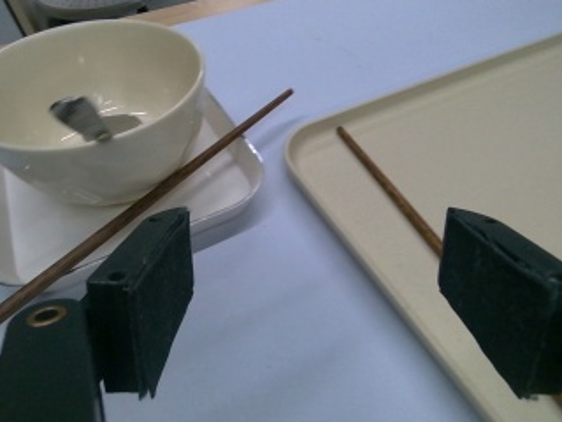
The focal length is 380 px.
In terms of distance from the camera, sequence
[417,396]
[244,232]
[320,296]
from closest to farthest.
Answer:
[417,396] < [320,296] < [244,232]

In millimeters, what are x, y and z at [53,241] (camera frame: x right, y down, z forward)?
(-124, 17, 206)

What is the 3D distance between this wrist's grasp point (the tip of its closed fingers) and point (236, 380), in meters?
0.09

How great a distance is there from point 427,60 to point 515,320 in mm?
309

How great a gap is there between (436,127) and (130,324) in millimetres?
255

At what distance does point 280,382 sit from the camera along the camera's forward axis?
0.16 meters

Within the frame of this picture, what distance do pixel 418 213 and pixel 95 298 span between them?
189 mm

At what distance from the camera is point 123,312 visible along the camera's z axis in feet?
0.22

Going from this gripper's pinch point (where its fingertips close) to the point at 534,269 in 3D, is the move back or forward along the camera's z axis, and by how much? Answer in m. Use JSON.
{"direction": "back", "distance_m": 0.042}

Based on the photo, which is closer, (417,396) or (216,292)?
(417,396)

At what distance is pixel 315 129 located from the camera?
25.6cm

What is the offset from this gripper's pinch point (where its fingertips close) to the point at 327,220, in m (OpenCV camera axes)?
(0.018, -0.002, 0.099)

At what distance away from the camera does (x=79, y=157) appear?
0.16m

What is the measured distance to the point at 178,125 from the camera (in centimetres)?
18.3

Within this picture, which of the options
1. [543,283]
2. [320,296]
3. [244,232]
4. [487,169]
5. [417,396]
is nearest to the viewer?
[543,283]

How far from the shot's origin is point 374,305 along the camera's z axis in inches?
7.30

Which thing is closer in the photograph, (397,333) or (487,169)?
(397,333)

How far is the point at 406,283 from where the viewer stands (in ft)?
0.62

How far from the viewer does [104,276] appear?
0.07 metres

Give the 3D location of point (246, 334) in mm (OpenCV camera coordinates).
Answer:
(-16, 57, 176)

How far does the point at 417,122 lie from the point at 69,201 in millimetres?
228

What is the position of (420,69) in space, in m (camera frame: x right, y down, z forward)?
(0.118, -0.119, 0.322)

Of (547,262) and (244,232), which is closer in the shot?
(547,262)

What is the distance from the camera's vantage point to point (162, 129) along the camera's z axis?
0.17 meters

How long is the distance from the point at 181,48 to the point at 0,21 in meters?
1.24

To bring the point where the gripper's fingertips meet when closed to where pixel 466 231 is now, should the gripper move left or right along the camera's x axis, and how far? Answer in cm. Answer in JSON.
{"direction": "right", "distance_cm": 3.5}

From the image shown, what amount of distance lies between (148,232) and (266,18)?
0.36m
